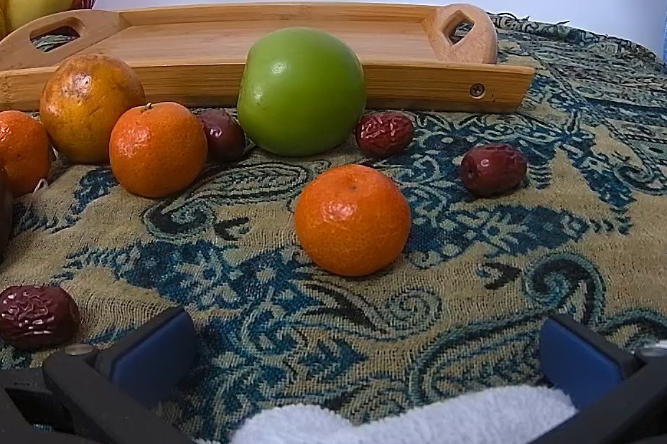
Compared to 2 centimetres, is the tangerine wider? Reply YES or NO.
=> YES
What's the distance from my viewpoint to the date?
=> Around 13.4 centimetres
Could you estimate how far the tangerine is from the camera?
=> Around 16.2 centimetres
